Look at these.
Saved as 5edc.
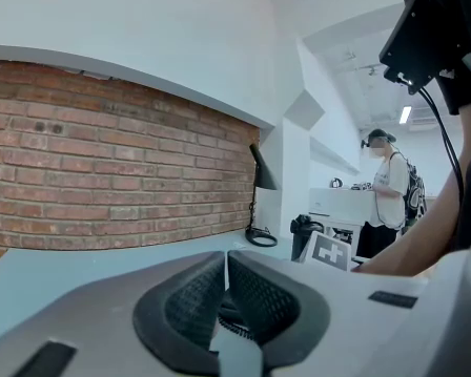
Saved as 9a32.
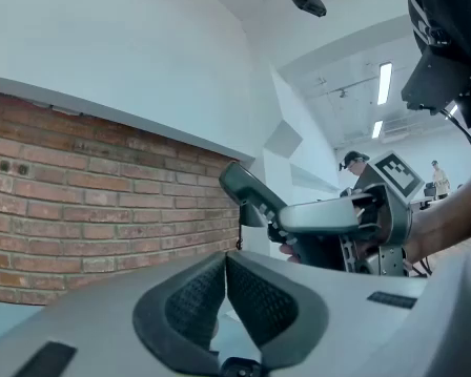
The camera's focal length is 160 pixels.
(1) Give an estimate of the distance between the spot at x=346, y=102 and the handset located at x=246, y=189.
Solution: Approx. 4143 mm.
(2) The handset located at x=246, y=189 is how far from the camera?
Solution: Approx. 182 mm.
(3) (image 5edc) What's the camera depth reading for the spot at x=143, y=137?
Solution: Approx. 566 mm.
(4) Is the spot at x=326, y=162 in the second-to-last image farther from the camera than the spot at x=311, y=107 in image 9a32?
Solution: No.
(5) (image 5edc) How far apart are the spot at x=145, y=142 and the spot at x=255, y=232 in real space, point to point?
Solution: Approx. 718 mm.
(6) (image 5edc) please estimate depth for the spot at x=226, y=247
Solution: Approx. 708 mm.
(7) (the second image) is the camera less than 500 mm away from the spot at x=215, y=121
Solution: No.
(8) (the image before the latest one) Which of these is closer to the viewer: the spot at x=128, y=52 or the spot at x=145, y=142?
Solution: The spot at x=128, y=52.
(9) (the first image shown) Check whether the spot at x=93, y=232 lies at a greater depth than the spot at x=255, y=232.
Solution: No.
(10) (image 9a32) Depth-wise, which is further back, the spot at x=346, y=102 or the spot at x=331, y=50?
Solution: The spot at x=346, y=102.
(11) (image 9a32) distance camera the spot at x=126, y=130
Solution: Approx. 530 mm.
